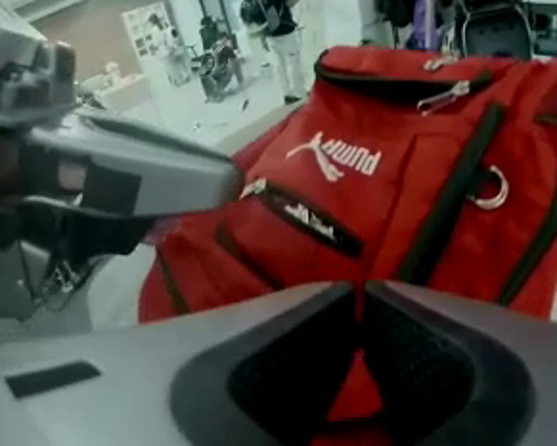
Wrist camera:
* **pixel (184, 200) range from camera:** 5.9 inches
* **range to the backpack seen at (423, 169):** 7.1 inches
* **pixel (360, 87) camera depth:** 9.8 inches
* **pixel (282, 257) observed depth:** 9.0 inches
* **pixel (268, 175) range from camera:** 10.5 inches
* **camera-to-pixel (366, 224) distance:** 8.4 inches
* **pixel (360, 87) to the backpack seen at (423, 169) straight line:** 4.7 inches
